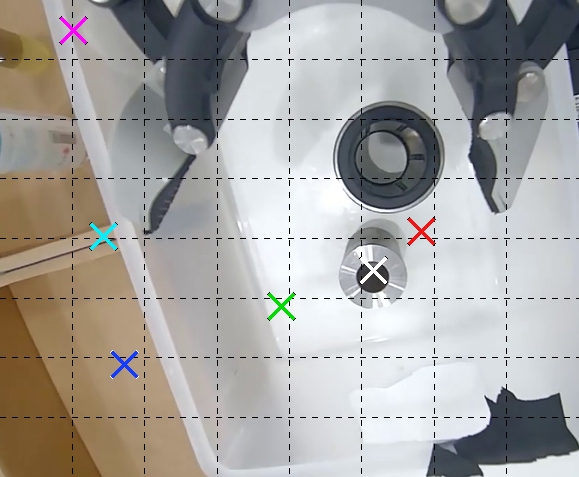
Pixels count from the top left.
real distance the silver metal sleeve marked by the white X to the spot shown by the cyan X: 15.2 cm
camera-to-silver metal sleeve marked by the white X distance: 18.4 cm
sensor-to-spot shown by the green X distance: 25.3 cm
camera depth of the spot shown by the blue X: 29.2 cm
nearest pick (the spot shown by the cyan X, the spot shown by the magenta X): The spot shown by the magenta X
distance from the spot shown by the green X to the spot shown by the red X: 11.6 cm
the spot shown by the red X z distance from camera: 21.8 cm
